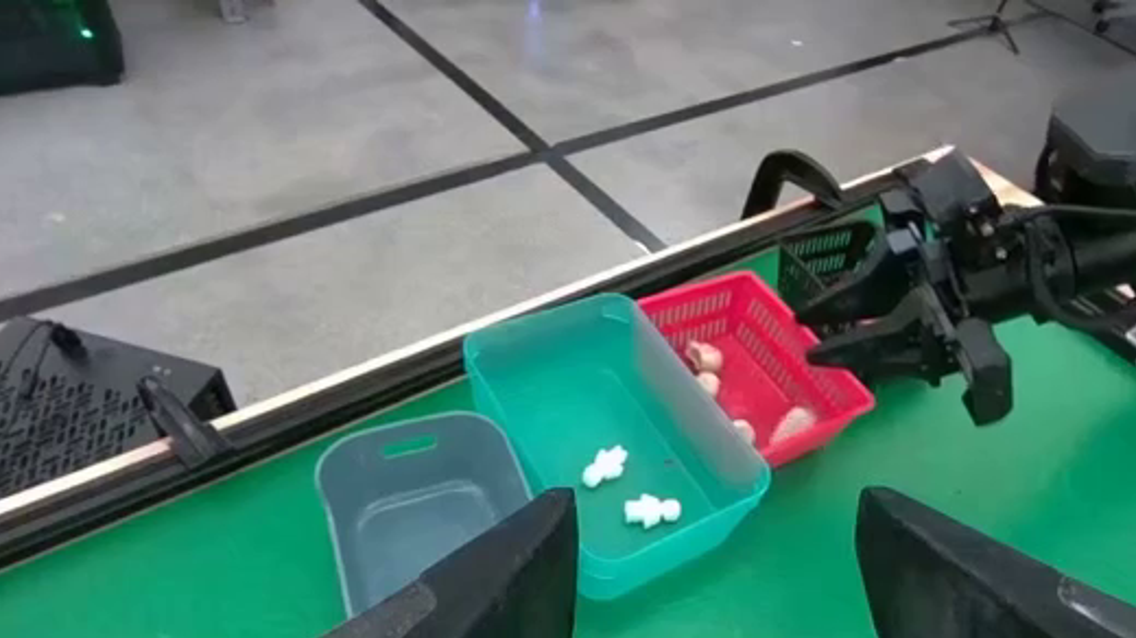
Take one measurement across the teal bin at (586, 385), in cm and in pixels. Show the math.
Real span ≈ 19.4 cm
Edge pixels: (551, 310), (691, 560)
Span in pixels = sqrt((691 - 551)^2 + (560 - 310)^2) = 287 px
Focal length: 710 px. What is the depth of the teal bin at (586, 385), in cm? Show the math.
Depth = focal length * real span / span in pixels = 710 * 19.4 / 287 = 48.0 cm
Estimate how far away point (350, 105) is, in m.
2.289
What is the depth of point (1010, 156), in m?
2.916
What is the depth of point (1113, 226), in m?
0.380
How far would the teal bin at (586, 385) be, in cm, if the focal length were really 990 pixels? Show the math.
Depth = focal length * real span / span in pixels = 990 * 19.4 / 287 = 66.9 cm
